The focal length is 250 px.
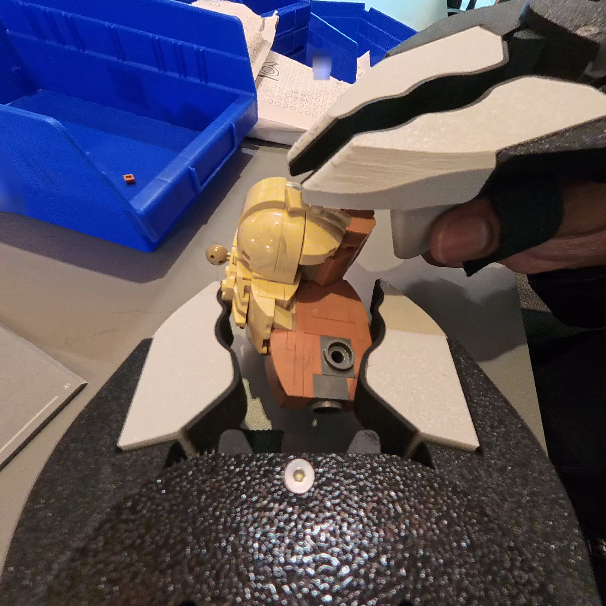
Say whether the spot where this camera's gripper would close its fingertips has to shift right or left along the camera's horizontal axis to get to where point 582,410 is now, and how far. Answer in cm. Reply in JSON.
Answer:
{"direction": "right", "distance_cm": 18.1}

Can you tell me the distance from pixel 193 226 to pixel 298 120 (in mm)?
183

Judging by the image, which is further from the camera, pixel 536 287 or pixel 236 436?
pixel 536 287

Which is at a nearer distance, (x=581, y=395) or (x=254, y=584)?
(x=254, y=584)

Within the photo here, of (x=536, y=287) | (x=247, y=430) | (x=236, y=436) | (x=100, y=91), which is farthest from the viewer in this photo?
(x=100, y=91)

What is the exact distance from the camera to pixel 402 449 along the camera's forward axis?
2.53 inches

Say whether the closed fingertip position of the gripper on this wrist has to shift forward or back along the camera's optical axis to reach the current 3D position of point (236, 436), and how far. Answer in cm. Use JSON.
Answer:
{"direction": "back", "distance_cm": 8.4}

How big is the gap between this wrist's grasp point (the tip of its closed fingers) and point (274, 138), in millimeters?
251

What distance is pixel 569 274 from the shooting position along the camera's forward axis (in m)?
0.154

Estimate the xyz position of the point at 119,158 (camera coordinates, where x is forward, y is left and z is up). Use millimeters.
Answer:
(263, 190, 150)

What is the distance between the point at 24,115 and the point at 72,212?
0.082 meters

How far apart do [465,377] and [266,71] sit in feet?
1.317

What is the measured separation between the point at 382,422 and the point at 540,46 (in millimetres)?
142

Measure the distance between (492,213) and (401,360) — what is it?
0.062 meters

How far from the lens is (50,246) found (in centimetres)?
20.1

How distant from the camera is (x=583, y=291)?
0.160 m

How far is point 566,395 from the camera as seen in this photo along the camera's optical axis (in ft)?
0.579

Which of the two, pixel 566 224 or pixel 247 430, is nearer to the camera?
pixel 566 224

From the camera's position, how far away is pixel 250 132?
299 millimetres

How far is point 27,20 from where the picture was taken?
0.860 ft

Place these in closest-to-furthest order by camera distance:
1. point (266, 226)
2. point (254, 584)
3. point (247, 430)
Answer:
point (254, 584) < point (266, 226) < point (247, 430)

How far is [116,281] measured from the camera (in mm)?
192

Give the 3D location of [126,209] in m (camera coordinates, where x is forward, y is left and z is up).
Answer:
(0.158, 0.110, 0.058)

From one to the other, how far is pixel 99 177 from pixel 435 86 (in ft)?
0.534

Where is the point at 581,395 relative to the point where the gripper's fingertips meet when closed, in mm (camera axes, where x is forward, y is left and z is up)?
(26, -186, -72)

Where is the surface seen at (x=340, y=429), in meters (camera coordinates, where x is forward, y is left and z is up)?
(0.156, -0.023, -0.078)

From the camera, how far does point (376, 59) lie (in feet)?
2.104
